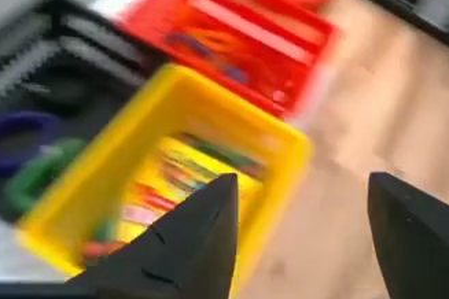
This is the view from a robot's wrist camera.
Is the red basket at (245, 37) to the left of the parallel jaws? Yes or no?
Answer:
Yes
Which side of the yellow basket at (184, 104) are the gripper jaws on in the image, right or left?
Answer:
Right
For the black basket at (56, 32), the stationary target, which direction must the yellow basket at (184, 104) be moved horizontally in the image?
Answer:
Left
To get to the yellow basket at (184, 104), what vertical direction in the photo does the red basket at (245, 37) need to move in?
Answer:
Down
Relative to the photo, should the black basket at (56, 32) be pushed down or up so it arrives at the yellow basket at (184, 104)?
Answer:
Down
